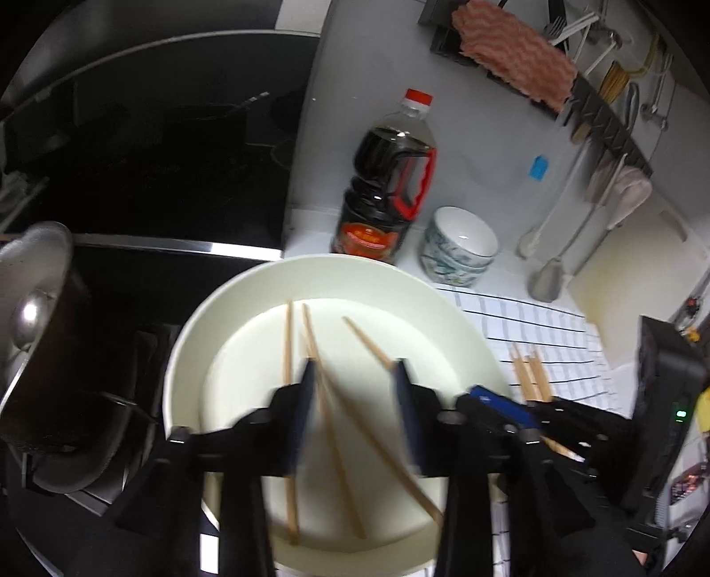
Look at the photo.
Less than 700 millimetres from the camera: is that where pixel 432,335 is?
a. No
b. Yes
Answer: b
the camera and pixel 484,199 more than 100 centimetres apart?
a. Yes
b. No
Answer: b
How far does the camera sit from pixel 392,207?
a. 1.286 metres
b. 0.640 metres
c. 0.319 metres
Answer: c
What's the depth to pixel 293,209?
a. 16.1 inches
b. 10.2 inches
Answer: a
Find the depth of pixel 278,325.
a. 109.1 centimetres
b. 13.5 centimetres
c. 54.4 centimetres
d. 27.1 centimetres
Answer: d
